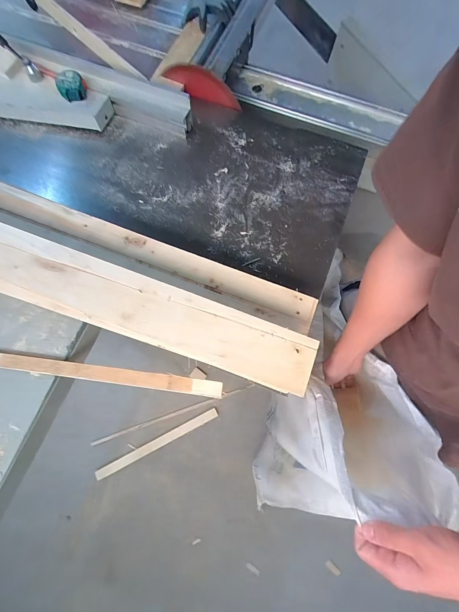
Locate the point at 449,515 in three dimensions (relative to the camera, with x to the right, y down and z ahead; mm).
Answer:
(285, 272, 350)

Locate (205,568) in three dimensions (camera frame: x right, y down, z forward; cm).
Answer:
(-9.2, 103.1, 105.9)

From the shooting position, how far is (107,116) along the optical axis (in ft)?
2.37

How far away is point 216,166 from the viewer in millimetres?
722

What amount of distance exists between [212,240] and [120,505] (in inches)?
45.87

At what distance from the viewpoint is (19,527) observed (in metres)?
1.03

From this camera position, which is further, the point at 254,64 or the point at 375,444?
the point at 254,64

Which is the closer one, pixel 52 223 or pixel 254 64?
pixel 52 223

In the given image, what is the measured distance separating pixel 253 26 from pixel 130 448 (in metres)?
1.63

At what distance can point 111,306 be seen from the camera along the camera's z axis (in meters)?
0.42

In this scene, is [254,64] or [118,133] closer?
[118,133]

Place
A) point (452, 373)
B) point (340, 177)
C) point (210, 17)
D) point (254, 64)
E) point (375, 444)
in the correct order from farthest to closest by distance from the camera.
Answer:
point (254, 64)
point (210, 17)
point (340, 177)
point (375, 444)
point (452, 373)

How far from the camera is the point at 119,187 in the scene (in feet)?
2.20

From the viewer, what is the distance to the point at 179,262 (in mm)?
523

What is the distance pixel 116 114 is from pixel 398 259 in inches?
30.88

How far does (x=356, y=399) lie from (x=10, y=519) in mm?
1338

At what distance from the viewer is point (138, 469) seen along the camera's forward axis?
1.17 meters

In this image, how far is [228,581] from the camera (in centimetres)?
103.9

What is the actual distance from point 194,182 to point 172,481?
1.19m

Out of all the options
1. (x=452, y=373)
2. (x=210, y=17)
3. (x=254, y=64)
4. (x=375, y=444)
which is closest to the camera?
(x=452, y=373)

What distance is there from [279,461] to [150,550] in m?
0.69

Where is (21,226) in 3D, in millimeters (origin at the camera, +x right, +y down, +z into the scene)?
(-399, -152, 519)

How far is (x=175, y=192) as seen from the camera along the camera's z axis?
0.68m
